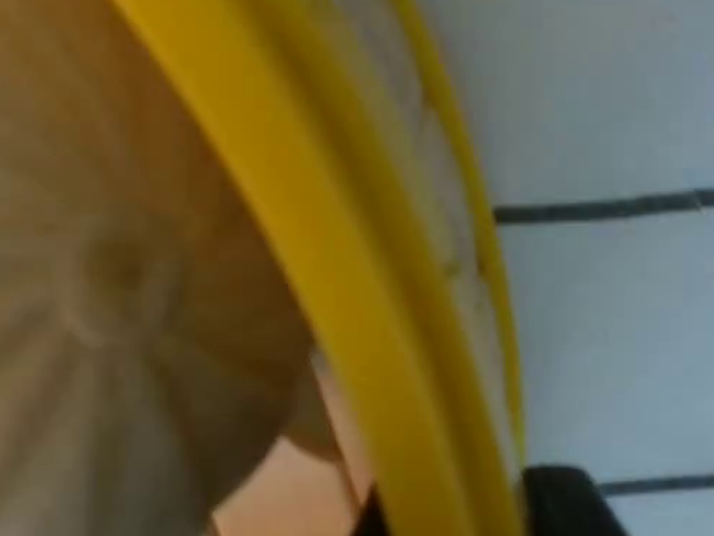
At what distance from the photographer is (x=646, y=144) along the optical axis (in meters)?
0.145

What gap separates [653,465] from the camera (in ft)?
0.538

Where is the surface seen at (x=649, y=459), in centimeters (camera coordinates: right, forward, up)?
(3.7, 16.4, -2.4)

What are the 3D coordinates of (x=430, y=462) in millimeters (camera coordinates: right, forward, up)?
(4, 74, -11)

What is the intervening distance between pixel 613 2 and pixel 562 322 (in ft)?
0.129

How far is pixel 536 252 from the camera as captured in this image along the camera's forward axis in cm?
15.2

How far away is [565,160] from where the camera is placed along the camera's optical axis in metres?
0.147

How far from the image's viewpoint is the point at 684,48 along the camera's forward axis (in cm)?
14.0

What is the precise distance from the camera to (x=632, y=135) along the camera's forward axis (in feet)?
0.475

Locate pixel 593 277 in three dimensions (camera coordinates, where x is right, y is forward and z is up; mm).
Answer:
(28, 153, -1)

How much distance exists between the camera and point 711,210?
148mm

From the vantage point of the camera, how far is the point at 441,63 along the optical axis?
142mm

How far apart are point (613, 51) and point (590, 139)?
0.034ft

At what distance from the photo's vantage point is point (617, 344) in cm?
15.7
